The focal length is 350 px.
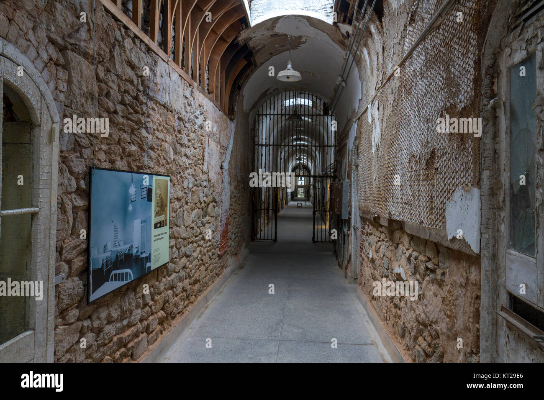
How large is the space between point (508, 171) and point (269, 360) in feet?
9.81

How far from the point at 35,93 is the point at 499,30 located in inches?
105

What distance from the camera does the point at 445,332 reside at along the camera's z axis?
257 cm

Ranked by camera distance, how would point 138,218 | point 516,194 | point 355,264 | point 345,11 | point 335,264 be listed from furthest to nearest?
point 335,264 > point 355,264 > point 345,11 > point 138,218 > point 516,194

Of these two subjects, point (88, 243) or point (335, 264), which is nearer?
point (88, 243)

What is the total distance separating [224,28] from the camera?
570 centimetres

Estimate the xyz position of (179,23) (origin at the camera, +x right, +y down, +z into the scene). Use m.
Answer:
(-1.18, -2.25, 4.44)

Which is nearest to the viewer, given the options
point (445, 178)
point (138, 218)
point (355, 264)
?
point (445, 178)

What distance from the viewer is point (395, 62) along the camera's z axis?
4.02 m

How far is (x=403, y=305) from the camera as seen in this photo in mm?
3662

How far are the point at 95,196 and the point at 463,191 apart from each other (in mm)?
2583

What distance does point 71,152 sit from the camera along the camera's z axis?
237 centimetres

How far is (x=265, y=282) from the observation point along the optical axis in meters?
7.09

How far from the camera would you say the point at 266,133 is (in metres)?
12.6

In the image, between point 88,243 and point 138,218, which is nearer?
point 88,243

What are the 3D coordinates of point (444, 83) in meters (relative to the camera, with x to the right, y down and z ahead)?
(1.28, -0.86, 2.58)

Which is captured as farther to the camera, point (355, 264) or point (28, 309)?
point (355, 264)

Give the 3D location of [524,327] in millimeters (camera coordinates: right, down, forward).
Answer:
(1206, 611, 1665)

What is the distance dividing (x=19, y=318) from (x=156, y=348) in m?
1.97

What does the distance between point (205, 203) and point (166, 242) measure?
1.75 m

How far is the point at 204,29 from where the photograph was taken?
214 inches

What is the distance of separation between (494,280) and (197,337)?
352cm

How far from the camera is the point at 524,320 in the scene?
1708 mm
